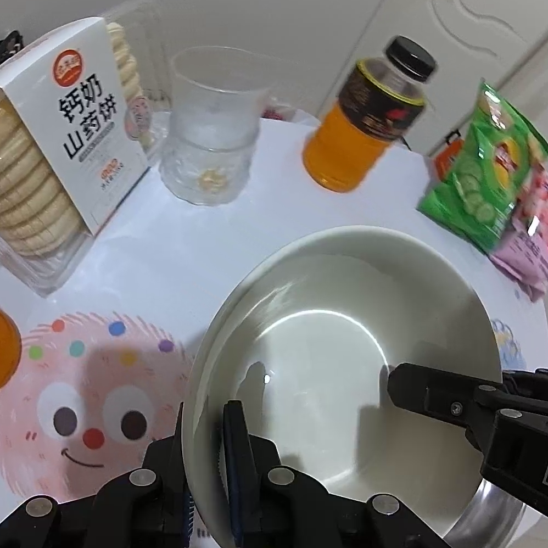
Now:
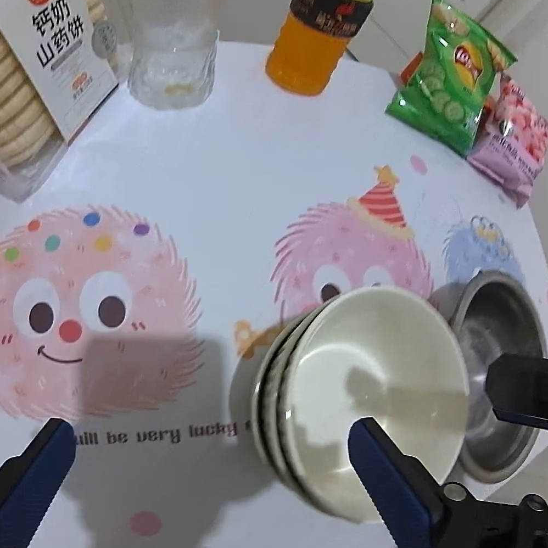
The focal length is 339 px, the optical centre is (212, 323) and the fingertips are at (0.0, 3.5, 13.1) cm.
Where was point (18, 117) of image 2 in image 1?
[42, 212]
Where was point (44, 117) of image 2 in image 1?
[70, 211]
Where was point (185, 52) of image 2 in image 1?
[223, 152]
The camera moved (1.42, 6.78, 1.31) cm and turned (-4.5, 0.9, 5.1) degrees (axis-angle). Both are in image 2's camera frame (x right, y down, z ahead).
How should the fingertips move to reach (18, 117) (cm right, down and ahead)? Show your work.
Same point in image 1: (42, 212)
Lens distortion: too large to triangulate
Depth by eye ≈ 18.1 cm
Right of the camera ≈ -14.0 cm
Down from the camera ≈ -14.9 cm
From the fingertips = (right, down, depth) - fingertips = (-14.0, -14.9, 18.1) - (0.0, 3.5, 13.1) = (-14.0, -18.4, 5.0) cm
Between the fingers? no
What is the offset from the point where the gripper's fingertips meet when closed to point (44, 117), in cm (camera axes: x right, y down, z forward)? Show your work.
Same point in image 1: (70, 211)
Lens distortion: too large to triangulate
Depth by eye ≈ 19.9 cm
Right of the camera ≈ -12.8 cm
Down from the camera ≈ -15.7 cm
From the fingertips = (right, down, depth) - fingertips = (-12.8, -15.7, 19.9) - (0.0, 3.5, 13.1) = (-12.8, -19.2, 6.8) cm
Between the fingers? no
